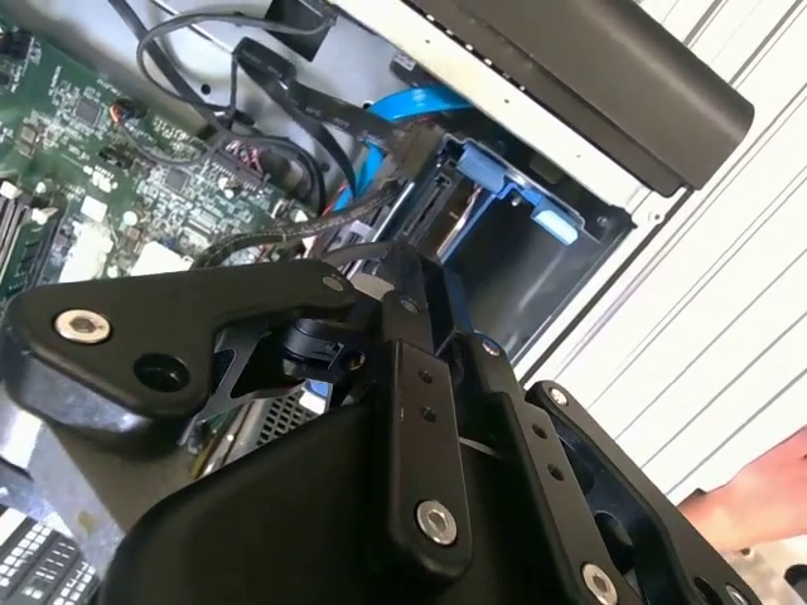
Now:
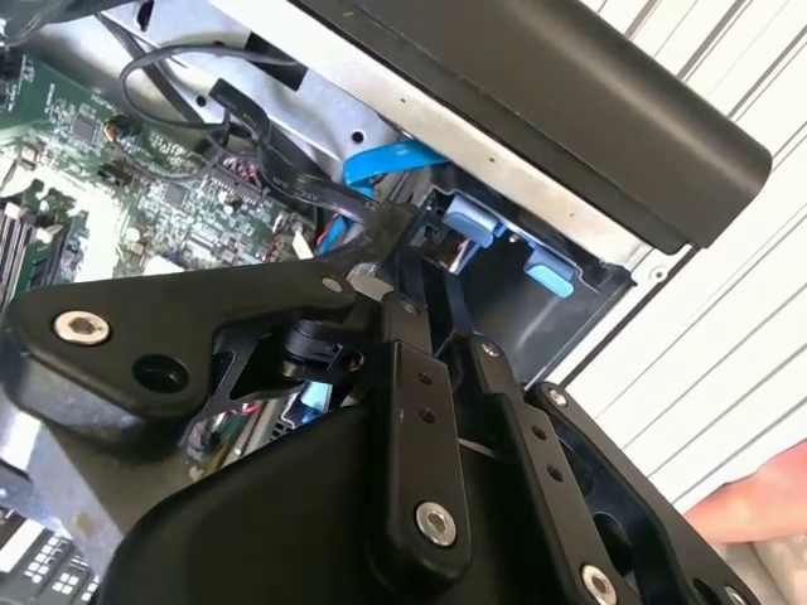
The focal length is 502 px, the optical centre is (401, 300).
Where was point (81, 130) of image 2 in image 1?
[84, 113]
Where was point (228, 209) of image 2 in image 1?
[229, 194]
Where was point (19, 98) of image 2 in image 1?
[23, 80]
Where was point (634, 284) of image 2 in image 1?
[635, 226]
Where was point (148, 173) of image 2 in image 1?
[149, 156]
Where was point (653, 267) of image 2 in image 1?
[652, 210]
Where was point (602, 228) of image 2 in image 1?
[606, 171]
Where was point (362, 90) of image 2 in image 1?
[391, 30]
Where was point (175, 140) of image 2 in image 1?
[179, 125]
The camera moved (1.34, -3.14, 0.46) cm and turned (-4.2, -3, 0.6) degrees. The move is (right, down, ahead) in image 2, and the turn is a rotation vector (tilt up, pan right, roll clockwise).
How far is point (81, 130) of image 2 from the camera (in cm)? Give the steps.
Match in image 1: (84, 113)
Lens distortion: small
Corrected for the turn = (84, 113) rotated by (4.2, 3, -0.6) degrees = (109, 80)
Shift in y = 80 - 130 = -50 px
Pixels from centre = 80 - 300 = -220 px
Depth = (focal length · move down - pixels from centre · move ahead) / shift = (502 · (-3.14) - (-220) · 0.46) / (-50) = (-1576.28 - (-101.2)) / (-50) = -1475.08 / (-50) = 29.5 cm
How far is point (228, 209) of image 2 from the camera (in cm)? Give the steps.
Match in image 1: (229, 194)
Lens distortion: small
Corrected for the turn = (229, 194) rotated by (4.2, 3, -0.6) degrees = (254, 159)
Shift in y = 159 - 209 = -50 px
Pixels from centre = 159 - 300 = -141 px
Depth = (focal length · move down - pixels from centre · move ahead) / shift = (502 · (-3.14) - (-141) · 0.46) / (-50) = (-1576.28 - (-64.86)) / (-50) = -1511.42 / (-50) = 30.2 cm
